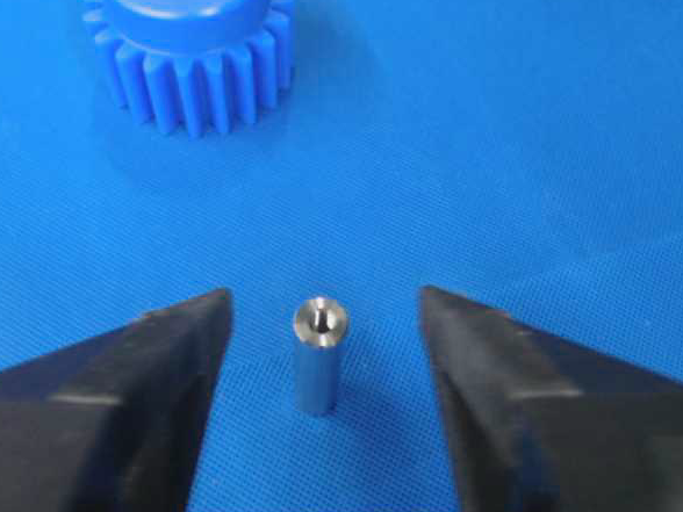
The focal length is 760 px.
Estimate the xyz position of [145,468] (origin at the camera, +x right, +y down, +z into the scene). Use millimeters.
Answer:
(-31, 34, 120)

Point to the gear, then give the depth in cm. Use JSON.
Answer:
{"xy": [187, 53], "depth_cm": 22.0}

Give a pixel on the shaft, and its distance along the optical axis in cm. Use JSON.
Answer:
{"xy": [316, 355], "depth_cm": 15.7}

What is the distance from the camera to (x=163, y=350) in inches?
4.31

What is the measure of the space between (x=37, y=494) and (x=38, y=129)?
187 mm

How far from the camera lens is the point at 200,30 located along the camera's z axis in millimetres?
215

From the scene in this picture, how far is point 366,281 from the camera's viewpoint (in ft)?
0.72

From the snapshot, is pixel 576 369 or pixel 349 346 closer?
pixel 576 369

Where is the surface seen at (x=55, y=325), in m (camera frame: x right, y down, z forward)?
(-0.079, 0.019, 0.206)

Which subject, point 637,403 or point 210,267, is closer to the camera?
point 637,403

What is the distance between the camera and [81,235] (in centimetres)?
22.1

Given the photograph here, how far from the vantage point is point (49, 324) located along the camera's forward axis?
0.21 meters

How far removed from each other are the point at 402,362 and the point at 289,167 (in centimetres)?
7.3

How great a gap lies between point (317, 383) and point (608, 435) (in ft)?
0.33

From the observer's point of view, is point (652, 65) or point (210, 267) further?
point (652, 65)

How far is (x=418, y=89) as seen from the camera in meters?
0.26

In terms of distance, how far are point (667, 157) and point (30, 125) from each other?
0.20 meters

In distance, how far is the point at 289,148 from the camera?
242 millimetres

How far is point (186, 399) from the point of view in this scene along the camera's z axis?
129mm
